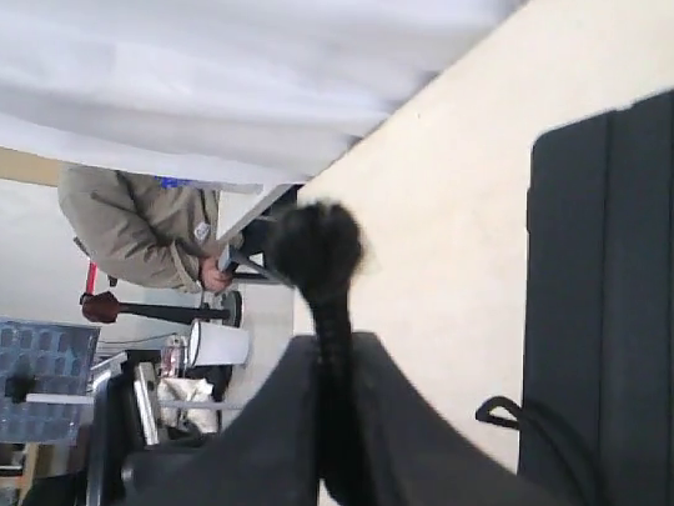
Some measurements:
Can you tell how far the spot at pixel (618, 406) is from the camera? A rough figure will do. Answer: around 32 cm
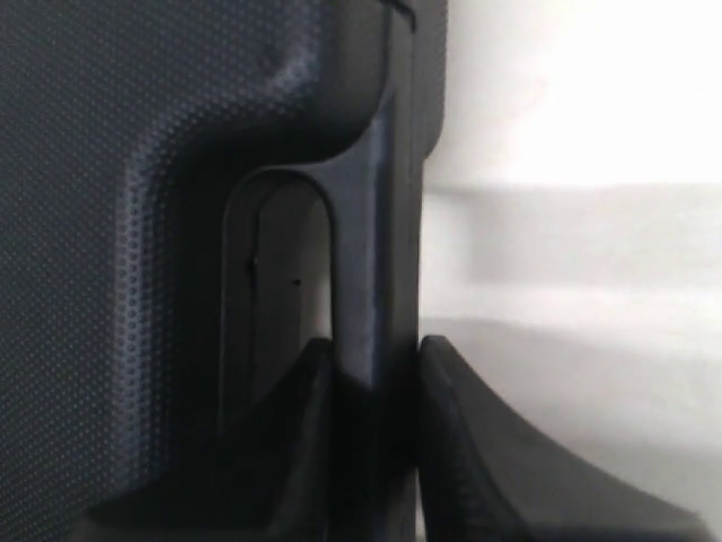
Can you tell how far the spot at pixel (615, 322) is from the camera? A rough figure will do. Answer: around 14 cm
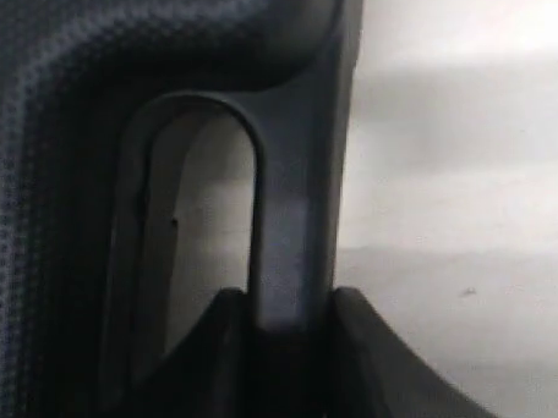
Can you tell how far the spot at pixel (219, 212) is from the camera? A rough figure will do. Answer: around 17 cm
